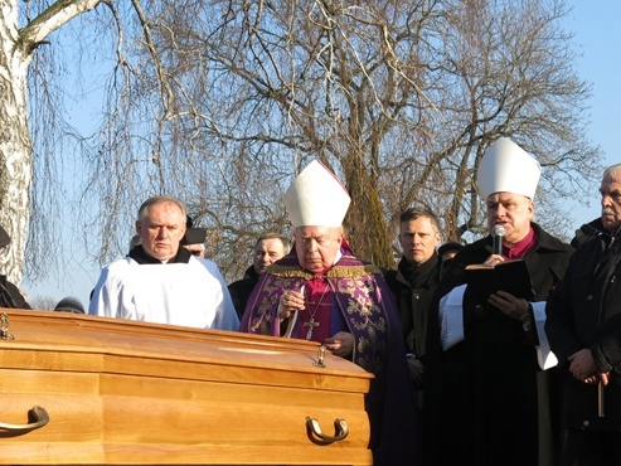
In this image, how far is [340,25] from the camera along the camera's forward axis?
34.8 ft

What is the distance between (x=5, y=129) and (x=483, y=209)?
12.8m

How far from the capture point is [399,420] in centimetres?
648

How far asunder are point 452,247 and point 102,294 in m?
3.25

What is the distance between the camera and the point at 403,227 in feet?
27.5

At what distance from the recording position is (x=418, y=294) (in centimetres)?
805

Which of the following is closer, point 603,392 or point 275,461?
point 275,461

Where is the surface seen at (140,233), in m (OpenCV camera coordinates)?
(-0.96, 0.00, 6.71)

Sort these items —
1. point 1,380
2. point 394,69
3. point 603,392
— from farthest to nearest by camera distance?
point 394,69 → point 603,392 → point 1,380

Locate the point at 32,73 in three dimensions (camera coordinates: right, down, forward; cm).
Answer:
(-226, -130, 963)

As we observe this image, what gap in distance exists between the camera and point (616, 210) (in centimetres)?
568

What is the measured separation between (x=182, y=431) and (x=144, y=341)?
0.33m

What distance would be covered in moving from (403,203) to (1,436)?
430 inches

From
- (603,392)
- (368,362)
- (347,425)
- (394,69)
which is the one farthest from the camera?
(394,69)

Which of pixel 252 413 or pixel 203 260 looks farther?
pixel 203 260

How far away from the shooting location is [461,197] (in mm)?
17789

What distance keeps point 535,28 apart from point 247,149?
12.0 metres

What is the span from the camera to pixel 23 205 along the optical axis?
29.7 ft

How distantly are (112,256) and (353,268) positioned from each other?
3461 millimetres

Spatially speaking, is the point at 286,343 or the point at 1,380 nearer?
the point at 1,380

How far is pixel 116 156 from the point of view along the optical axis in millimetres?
9628

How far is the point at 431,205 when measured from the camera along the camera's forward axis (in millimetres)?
16443

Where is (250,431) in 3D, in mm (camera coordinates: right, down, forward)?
(-207, 680, 4066)
